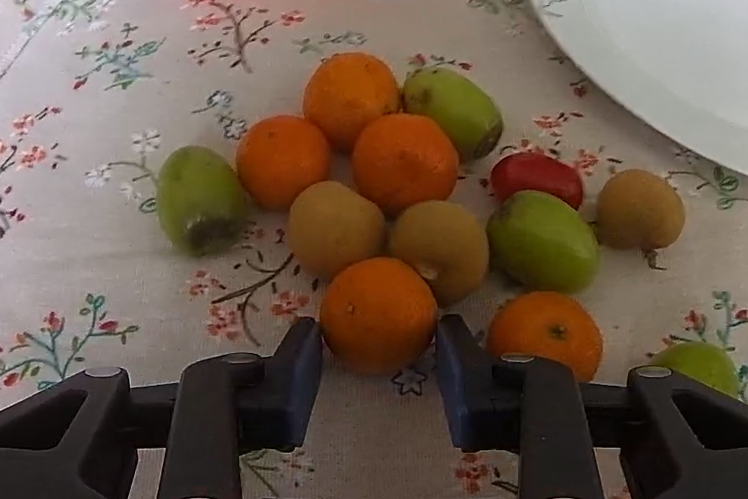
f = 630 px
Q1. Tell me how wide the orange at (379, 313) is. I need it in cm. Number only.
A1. 3.1

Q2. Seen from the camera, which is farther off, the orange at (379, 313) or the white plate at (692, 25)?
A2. white plate

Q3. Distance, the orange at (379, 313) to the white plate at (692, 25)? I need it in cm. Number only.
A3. 22.2

